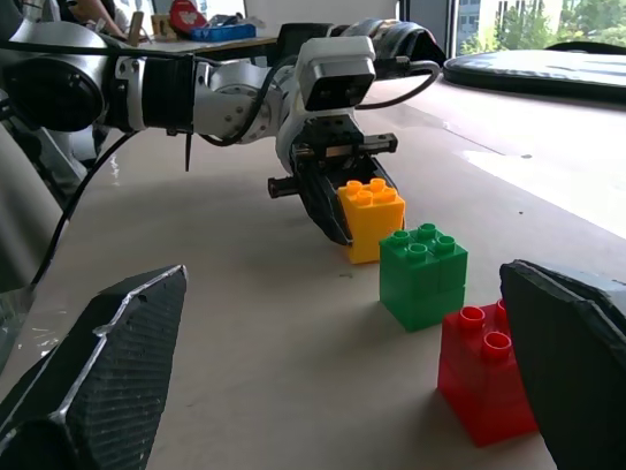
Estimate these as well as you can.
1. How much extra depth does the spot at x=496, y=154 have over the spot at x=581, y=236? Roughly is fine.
The spot at x=496, y=154 sits 14 centimeters further back.
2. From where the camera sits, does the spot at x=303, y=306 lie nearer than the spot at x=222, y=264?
Yes.
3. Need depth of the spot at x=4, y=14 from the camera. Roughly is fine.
Depth: 30 centimeters.
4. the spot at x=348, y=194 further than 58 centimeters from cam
No.
